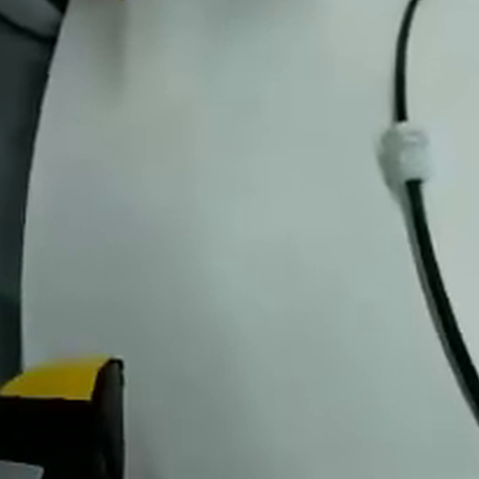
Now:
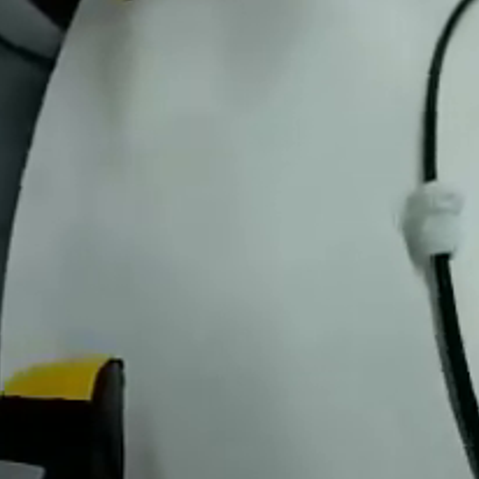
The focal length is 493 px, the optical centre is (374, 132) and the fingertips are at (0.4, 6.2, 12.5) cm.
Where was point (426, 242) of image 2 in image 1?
[400, 171]
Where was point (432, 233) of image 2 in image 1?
[405, 164]
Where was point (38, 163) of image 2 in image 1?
[46, 142]
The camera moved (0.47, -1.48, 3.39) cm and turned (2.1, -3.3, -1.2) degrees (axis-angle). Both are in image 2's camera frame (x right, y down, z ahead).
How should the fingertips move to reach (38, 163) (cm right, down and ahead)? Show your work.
Same point in image 1: (46, 142)
Lens distortion: too large to triangulate
Estimated depth ≈ 24.4 cm
Right of the camera ≈ -20.0 cm
Down from the camera ≈ 1.9 cm
From the fingertips = (right, down, depth) - fingertips = (-20.0, 1.9, 24.4) - (0.4, 6.2, 12.5) = (-20.4, -4.3, 11.9) cm
Is that point where the fingertips would close? no
